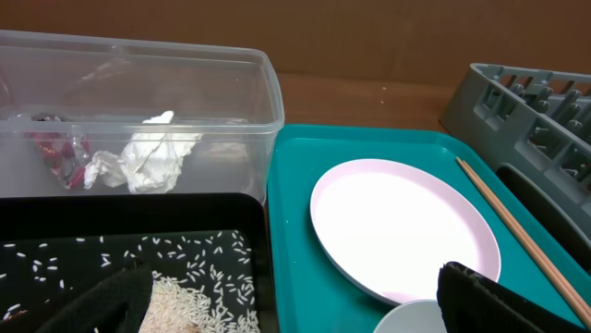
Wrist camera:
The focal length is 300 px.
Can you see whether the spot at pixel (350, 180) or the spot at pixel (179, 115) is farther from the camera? The spot at pixel (179, 115)
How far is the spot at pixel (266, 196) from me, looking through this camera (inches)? 12.4 inches
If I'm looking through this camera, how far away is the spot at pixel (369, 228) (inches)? 12.2 inches
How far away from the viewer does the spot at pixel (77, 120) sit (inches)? 14.9 inches
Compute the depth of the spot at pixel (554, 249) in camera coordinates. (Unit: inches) 12.3 inches
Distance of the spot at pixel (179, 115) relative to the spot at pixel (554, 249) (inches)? 18.6 inches
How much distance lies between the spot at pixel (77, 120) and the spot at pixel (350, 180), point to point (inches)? 13.8 inches
